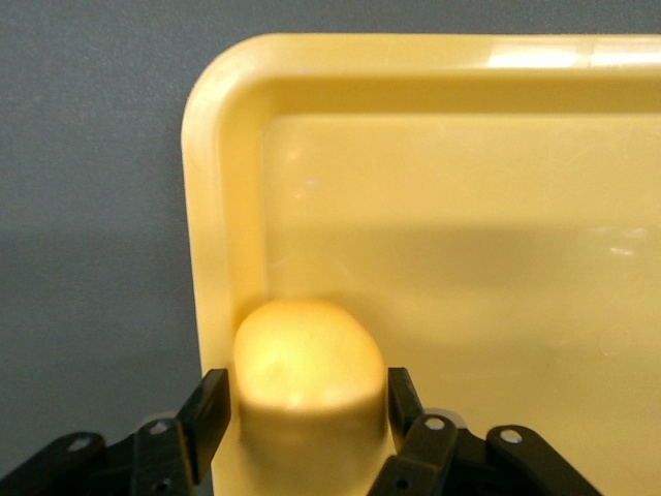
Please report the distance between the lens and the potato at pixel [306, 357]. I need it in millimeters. approx. 137 millimeters
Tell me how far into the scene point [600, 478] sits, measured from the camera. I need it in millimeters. approx. 216 millimeters
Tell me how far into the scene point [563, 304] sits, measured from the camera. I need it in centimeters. approx. 19.3 centimeters
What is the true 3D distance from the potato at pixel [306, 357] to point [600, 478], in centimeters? approx. 19.4 centimeters
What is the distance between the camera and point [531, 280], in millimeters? approx. 190 millimeters
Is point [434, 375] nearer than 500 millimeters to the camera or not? yep
